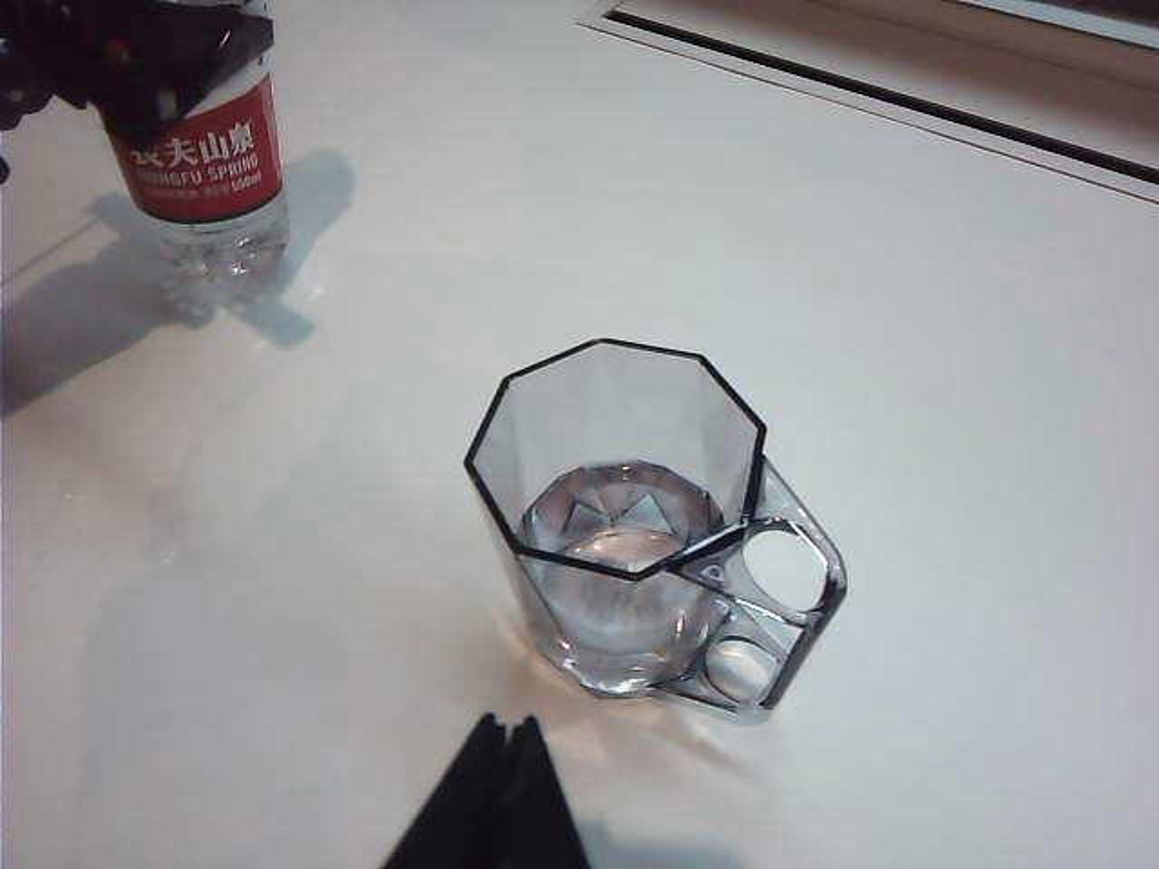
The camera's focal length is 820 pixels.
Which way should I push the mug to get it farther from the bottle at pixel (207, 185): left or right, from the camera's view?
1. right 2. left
1
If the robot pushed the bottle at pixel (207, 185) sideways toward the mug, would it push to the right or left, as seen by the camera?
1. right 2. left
1
